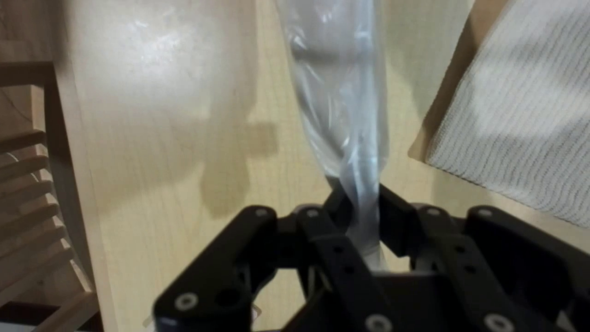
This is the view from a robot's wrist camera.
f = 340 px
**How far is the cloth seen at (529, 119) from me, looking through this camera? Reply in plain English.**
About 10.4 in from the camera.

**Could you estimate how far the spot at pixel (33, 268) is from the camera? Reply in plain English.**
The spot at pixel (33, 268) sits about 22.6 in away.

**Check whether the distance from the camera to the plastic spoon seen at (338, 110) is below 11 in. Answer yes or no.**
Yes.

**Which lies at a shorter distance from the camera: the spot at pixel (53, 248) or the spot at pixel (461, 139)? Reply in plain English.**
Should be the spot at pixel (461, 139).

**Can you tell how far the spot at pixel (431, 91) is from the camera? Reply in plain English.**
Around 10.9 in.

**At what distance from the camera does the spot at pixel (515, 122) appear? Reply in plain English.**
The spot at pixel (515, 122) sits about 10.5 in away.

